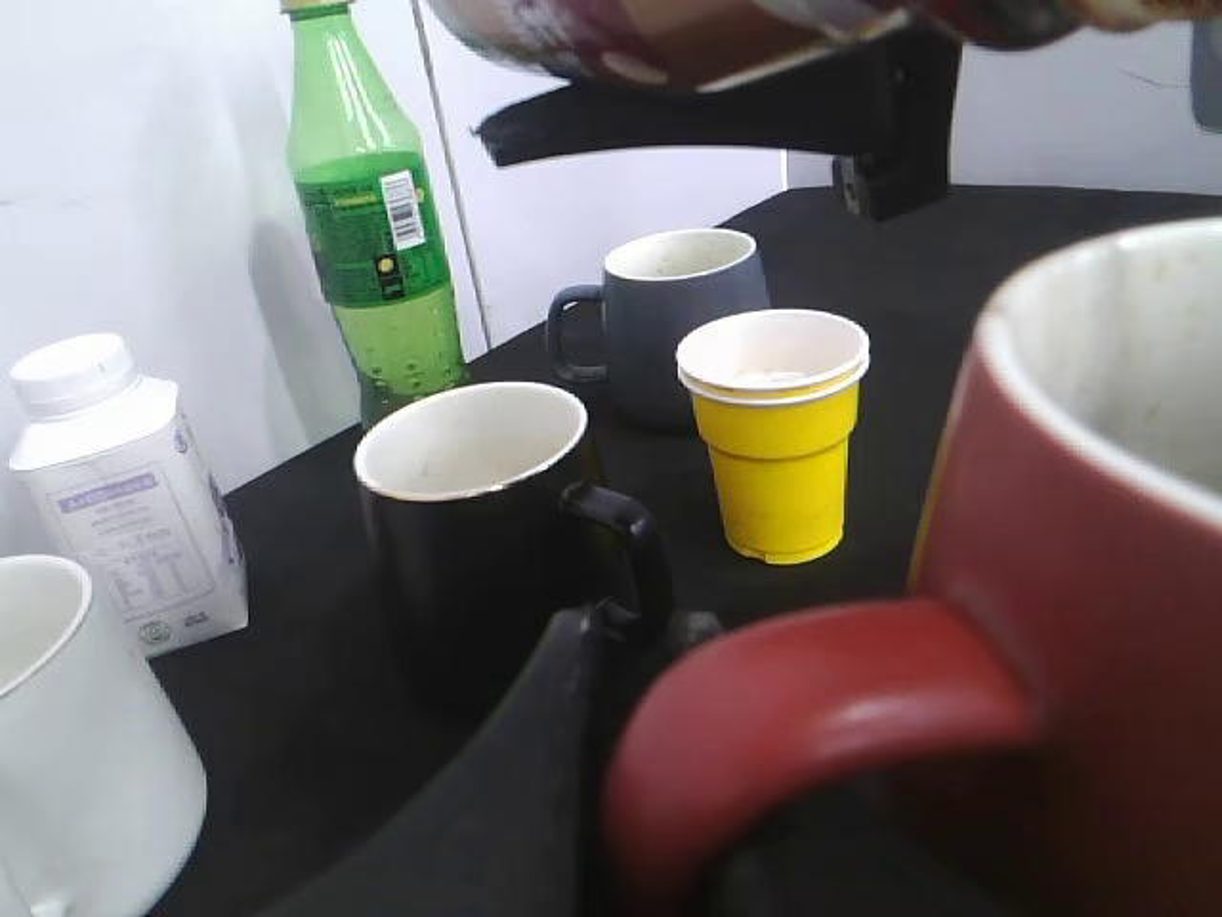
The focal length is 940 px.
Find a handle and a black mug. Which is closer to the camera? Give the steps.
Handle: at (566, 371), depth: about 53.7 cm
Black mug: at (499, 533), depth: about 29.5 cm
Depths: 29.5 < 53.7
Closer to the camera: black mug
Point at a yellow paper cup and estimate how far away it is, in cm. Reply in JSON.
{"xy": [778, 440], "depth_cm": 34.2}
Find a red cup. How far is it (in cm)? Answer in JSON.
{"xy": [1033, 702], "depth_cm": 7.4}
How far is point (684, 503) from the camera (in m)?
0.420
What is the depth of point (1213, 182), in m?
0.695
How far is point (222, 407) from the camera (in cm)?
48.2
